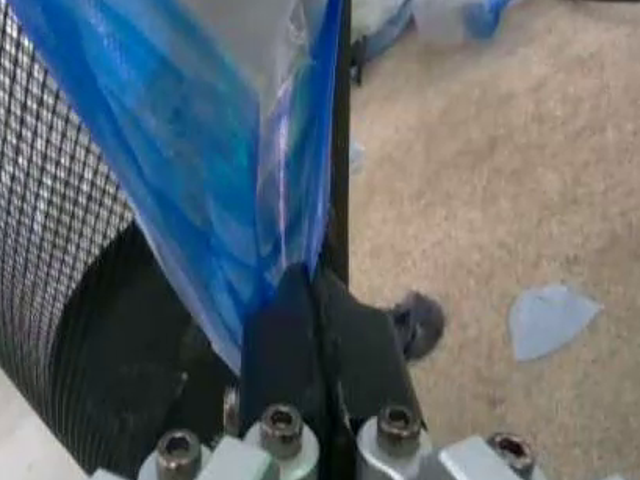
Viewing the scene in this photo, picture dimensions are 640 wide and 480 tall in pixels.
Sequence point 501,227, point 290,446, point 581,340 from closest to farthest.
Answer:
point 290,446 < point 581,340 < point 501,227

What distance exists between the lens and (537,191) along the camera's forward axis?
50.7 cm

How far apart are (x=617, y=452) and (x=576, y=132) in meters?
0.279

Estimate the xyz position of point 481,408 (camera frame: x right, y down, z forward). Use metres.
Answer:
(0.119, 0.095, 0.390)

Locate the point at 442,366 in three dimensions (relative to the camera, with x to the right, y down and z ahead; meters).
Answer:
(0.100, 0.079, 0.432)

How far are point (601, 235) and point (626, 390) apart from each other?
0.120 meters

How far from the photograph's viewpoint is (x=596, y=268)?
0.418 meters

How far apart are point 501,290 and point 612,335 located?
0.094 metres

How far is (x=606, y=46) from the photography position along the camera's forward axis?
59.1cm

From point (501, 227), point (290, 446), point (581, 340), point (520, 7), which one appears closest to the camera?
point (290, 446)

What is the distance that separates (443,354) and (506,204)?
14.6 centimetres

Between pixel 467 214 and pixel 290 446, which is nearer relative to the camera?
pixel 290 446

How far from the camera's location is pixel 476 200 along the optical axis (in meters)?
0.546

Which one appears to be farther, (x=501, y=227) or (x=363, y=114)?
(x=363, y=114)

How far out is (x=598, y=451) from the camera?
330 millimetres

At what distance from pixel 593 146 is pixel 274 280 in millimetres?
463

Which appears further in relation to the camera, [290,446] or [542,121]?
[542,121]

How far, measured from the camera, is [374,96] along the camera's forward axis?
0.838m

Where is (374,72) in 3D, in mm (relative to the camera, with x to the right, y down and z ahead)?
(90, -211, 897)

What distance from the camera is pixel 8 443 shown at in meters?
0.349

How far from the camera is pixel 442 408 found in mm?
406

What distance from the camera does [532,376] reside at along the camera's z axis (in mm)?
385

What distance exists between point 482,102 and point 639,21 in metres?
0.159
